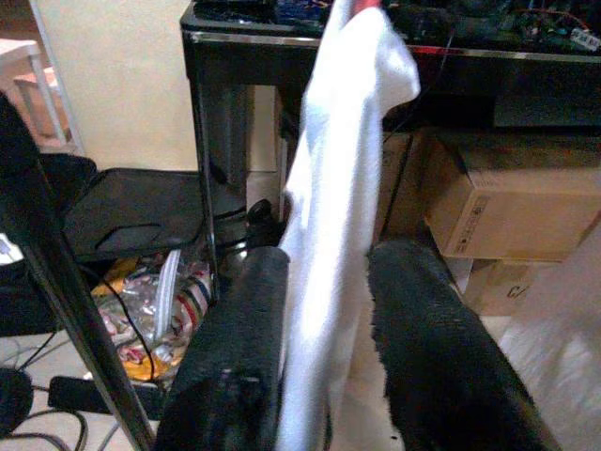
> From the camera's point of view, is the point at [230, 52] more than 400 millimeters away? Answer yes or no.
Yes.
> Determine the distance from the point at [497, 248] to the point at [372, 415]. (Unit: millimeters)
472 millimeters.
> Distance of the point at [404, 184] from the lens? (Unit: millimeters)
1075 millimeters.
> What distance separates the point at [484, 148] from the camera? (Unit: millimeters)
882 millimeters.
> Report the depth value at the point at [188, 286]. (Unit: millimeters)
818 millimeters.
